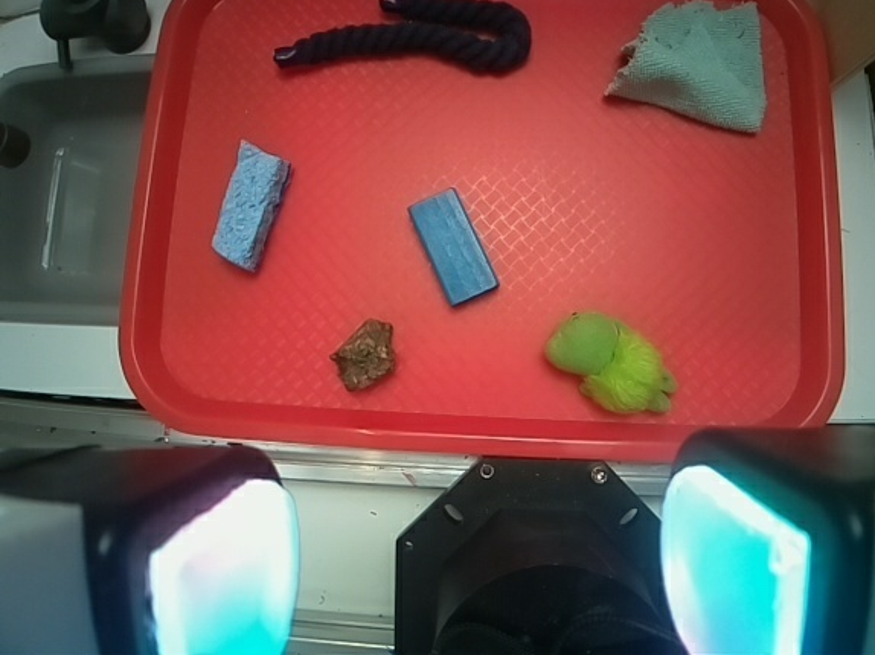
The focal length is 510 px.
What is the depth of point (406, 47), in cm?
30.5
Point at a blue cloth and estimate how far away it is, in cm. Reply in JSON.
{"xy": [698, 61], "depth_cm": 29.1}
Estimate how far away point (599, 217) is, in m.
0.296
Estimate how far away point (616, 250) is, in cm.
29.4
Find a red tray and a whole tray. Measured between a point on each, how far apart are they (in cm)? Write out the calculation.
Red tray: pixel (503, 396), depth ≈ 28.9 cm
Whole tray: pixel (503, 182), depth ≈ 30.1 cm
Difference in the image plane ≈ 12.6 cm
Depth difference = 30.1 − 28.9 = 1.2 cm
Distance = √(difference in the image plane² + depth difference²) = √(12.6² + 1.2²) = 12.7 cm
